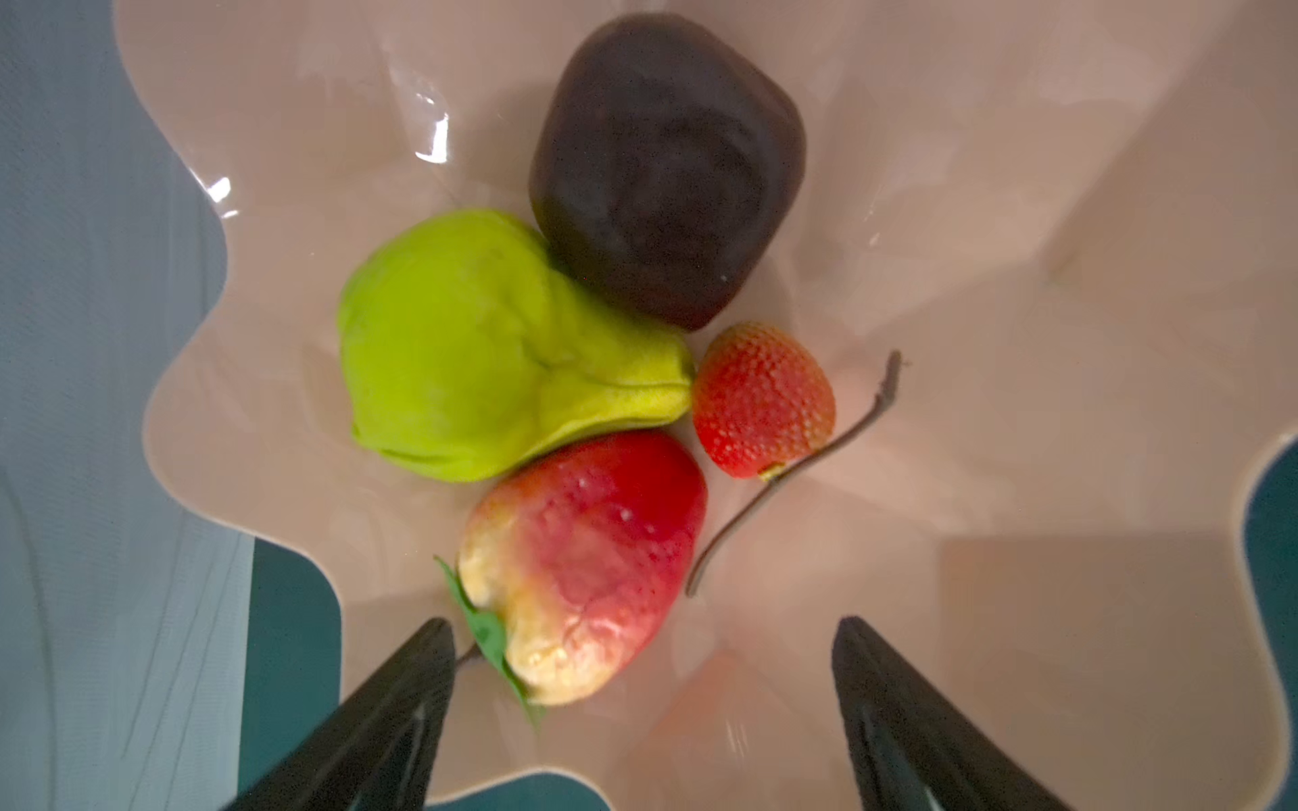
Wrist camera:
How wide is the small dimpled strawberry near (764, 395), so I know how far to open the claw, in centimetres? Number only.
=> 3.5
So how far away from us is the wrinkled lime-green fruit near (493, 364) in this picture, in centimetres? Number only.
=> 9.6
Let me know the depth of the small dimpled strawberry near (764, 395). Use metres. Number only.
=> 0.112
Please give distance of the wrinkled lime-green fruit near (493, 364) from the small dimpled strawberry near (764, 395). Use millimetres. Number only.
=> 64
